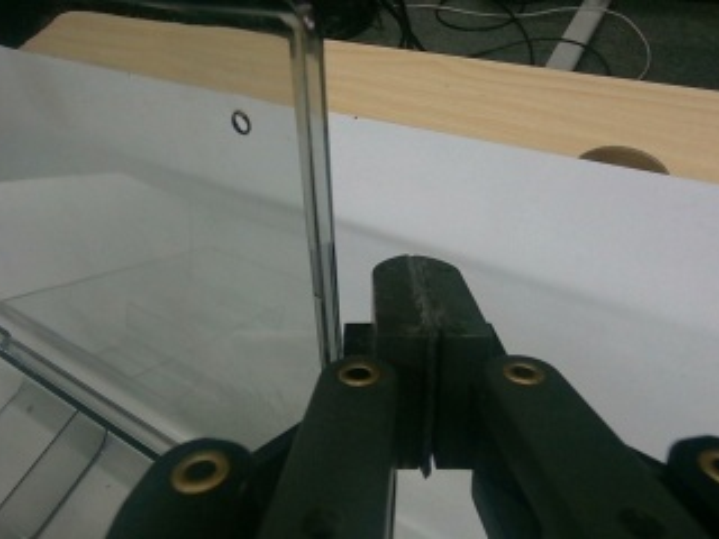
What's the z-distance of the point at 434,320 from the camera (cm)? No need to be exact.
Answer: Approximately 8 cm
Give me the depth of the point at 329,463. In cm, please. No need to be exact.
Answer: Approximately 6 cm
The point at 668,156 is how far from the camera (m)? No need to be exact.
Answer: Approximately 0.26 m
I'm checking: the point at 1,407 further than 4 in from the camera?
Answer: Yes
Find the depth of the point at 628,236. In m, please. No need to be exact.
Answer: Approximately 0.21 m
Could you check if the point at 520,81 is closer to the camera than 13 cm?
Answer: No
